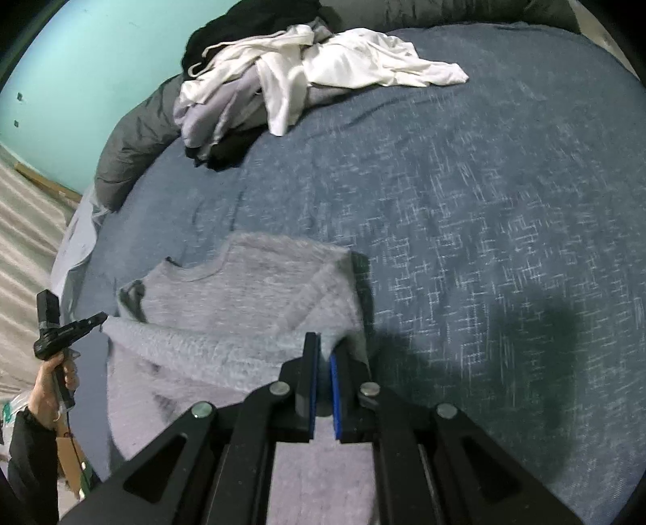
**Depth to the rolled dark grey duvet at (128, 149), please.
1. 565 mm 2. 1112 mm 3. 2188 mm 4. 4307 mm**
1

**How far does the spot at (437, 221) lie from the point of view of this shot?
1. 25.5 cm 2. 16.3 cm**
2

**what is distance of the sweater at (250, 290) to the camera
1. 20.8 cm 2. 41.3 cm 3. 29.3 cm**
1

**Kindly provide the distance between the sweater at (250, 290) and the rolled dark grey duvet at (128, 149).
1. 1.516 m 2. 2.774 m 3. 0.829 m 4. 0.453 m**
3

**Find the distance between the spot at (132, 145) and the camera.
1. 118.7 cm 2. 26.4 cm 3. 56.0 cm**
3

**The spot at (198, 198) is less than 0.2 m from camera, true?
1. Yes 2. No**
2

